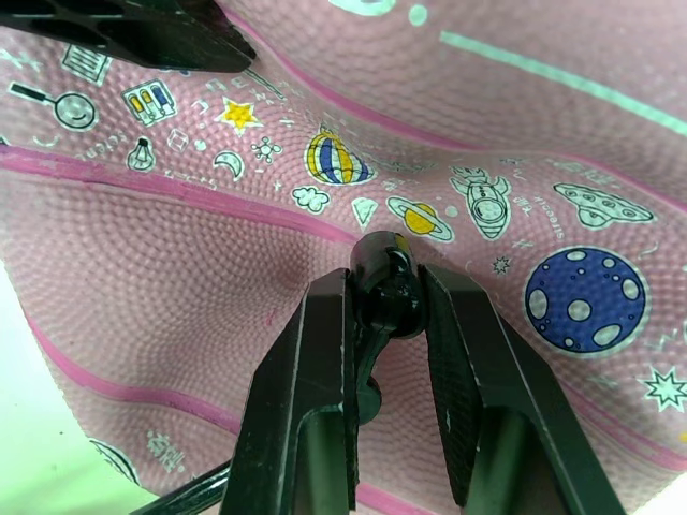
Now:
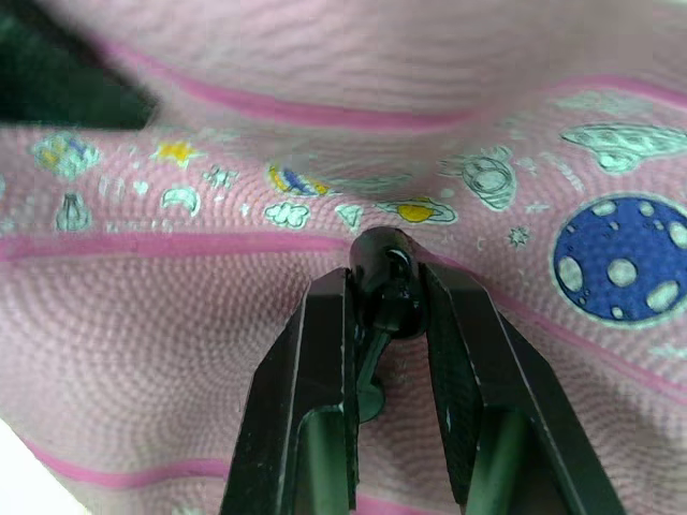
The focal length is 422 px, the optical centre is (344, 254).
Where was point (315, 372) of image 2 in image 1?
on the gripper
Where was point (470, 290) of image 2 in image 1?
on the gripper
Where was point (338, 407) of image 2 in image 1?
on the gripper
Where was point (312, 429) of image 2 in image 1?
on the gripper
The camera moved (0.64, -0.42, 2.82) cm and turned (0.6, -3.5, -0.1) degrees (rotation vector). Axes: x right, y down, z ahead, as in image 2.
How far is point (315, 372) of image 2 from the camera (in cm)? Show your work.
Match in image 1: it moves with the camera, so can't triangulate
Depth ~ 6.4 cm
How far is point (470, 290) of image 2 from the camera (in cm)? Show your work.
Match in image 1: it moves with the camera, so can't triangulate
Depth ~ 7.9 cm
